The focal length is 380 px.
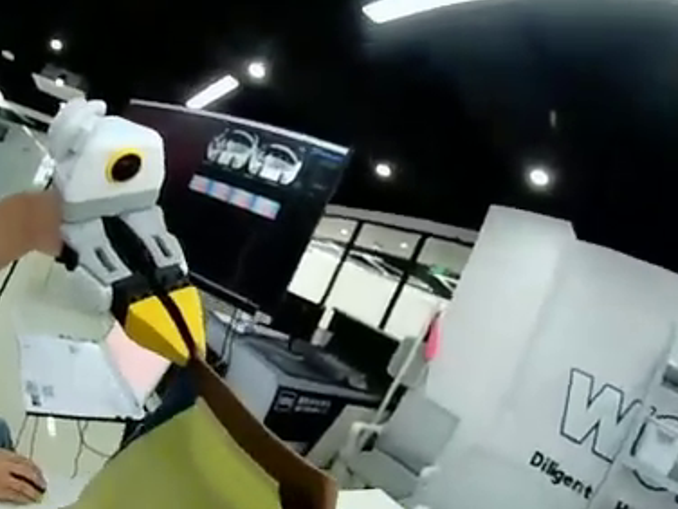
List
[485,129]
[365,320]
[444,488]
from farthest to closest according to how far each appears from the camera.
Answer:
1. [365,320]
2. [485,129]
3. [444,488]

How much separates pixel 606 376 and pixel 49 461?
3.405 metres

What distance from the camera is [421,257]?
4.193m

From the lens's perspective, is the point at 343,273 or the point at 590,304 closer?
the point at 590,304

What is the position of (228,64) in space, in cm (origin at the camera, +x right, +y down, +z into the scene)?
(-98.6, -187.9, 322.6)

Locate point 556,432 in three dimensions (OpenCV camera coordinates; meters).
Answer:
(1.543, 1.122, 2.119)

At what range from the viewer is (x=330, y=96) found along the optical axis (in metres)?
3.284

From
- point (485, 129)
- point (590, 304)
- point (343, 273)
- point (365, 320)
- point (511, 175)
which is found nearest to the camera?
point (590, 304)

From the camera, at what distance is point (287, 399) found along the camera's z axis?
228.3 centimetres

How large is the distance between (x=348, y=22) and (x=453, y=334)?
93.69 inches

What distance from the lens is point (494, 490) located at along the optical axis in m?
1.283

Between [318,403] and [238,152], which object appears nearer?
[238,152]

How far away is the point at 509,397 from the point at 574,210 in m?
1.604

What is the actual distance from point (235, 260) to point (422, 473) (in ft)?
5.971

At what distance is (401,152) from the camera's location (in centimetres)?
372.4

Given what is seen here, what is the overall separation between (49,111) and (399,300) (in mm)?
6000

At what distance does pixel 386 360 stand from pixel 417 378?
0.894 m

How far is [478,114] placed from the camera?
264.5cm

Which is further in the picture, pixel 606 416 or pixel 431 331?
pixel 431 331

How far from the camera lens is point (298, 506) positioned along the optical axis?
0.342 ft

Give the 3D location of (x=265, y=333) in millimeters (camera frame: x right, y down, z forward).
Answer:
(-608, 648, 3091)

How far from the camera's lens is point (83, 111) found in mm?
204

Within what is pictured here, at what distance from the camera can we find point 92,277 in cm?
20.0
